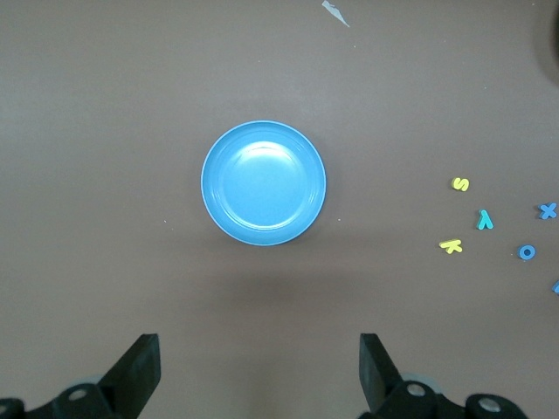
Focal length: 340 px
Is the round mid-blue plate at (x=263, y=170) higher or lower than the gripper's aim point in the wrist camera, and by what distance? 9.7 cm up.
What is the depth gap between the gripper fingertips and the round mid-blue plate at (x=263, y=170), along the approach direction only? About 39.5 cm.
